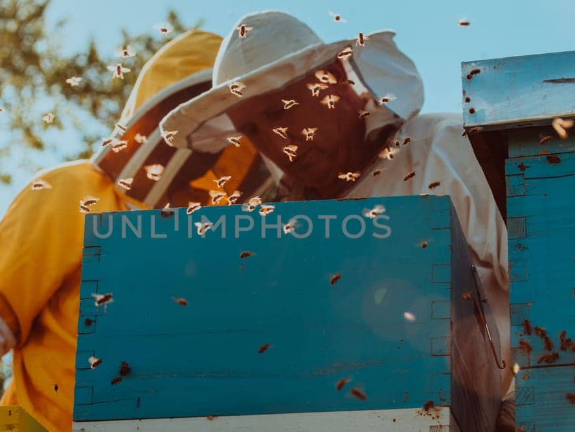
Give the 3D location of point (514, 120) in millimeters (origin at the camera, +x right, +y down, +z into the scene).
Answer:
(508, -214, 3066)

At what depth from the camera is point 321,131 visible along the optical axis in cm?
478

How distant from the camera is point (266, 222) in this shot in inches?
121

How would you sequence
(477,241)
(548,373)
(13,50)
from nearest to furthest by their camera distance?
1. (548,373)
2. (477,241)
3. (13,50)

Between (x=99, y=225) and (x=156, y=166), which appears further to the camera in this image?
(x=156, y=166)

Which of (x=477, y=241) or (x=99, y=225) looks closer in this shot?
(x=99, y=225)

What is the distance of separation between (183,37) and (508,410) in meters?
2.70

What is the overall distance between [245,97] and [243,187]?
2.46 ft

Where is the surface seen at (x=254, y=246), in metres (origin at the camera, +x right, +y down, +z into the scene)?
(-0.07, 0.07, 3.04)

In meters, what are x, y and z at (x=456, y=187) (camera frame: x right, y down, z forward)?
(0.55, -0.09, 4.46)

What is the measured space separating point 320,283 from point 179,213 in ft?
1.28

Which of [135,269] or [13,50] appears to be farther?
[13,50]

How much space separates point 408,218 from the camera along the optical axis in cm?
300

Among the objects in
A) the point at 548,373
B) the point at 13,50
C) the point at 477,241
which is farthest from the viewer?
the point at 13,50

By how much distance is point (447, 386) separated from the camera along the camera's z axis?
2.81 meters

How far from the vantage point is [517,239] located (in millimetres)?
2984

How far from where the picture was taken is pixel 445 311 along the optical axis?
290 cm

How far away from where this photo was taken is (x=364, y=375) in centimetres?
287

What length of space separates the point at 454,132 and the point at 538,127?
1594mm

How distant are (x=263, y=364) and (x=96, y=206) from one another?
2.09 m

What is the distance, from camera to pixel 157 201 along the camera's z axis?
505 cm

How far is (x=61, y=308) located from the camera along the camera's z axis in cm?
478

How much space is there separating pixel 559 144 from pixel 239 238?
0.75 m
